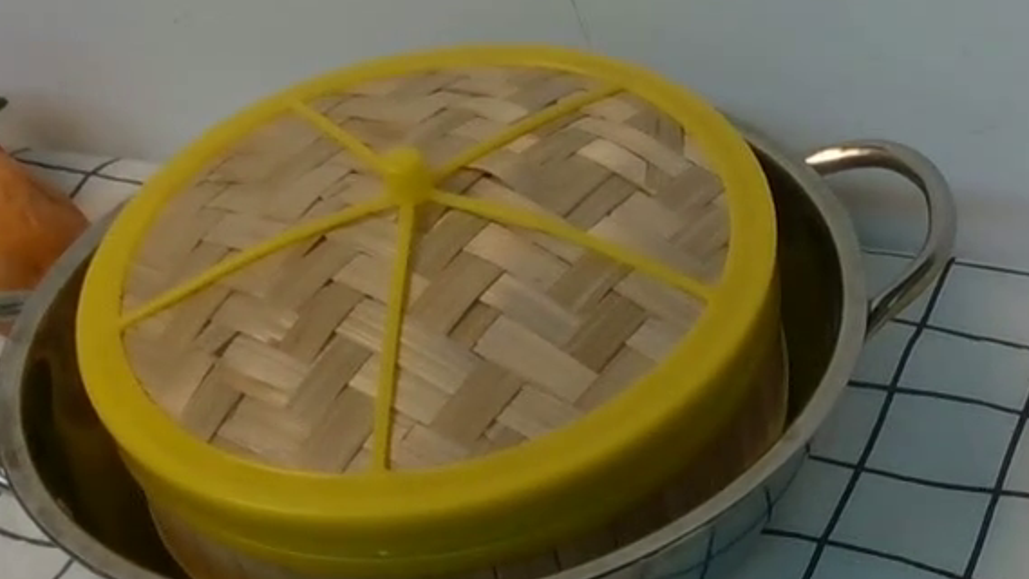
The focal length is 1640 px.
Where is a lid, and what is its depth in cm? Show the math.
Location: (431, 322)
Edges: (85, 384), (773, 238)
Size in the image = sqrt((773 - 85)^2 + (384 - 238)^2) = 703 px
Real size: about 21.5 cm
Distance from the camera = focal length * real size / size in the image = 1640 * 21.5 / 703 = 50.2 cm
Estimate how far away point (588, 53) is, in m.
0.580
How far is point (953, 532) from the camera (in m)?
0.534
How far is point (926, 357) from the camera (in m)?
0.599
